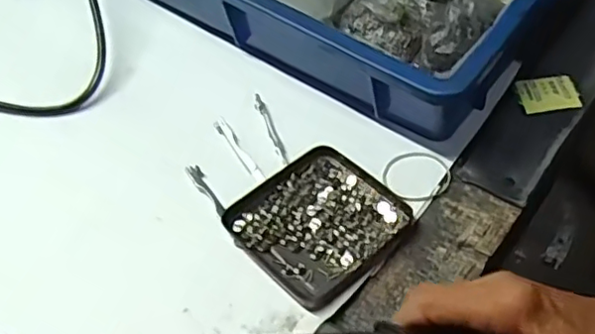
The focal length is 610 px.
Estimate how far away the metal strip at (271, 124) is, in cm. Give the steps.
Edges: (254, 94), (287, 163)
Actual size ≈ 5.8 cm
Size in pixels = √((287 − 254)² + (163 − 94)²) = 76 px
Distance from the camera = focal length × actual size ÷ size in pixels = 610 × 5.8 ÷ 76 = 46.6 cm
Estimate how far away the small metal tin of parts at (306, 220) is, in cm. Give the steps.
Edges: (267, 178), (369, 274)
Actual size ≈ 9.4 cm
Size in pixels = √((369 − 267)² + (274 − 178)²) = 140 px
Distance from the camera = focal length × actual size ÷ size in pixels = 610 × 9.4 ÷ 140 = 41.0 cm
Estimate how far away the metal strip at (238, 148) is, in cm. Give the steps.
Edges: (217, 120), (262, 181)
Actual size ≈ 5.6 cm
Size in pixels = √((262 − 217)² + (181 − 120)²) = 76 px
Distance from the camera = focal length × actual size ÷ size in pixels = 610 × 5.6 ÷ 76 = 44.9 cm
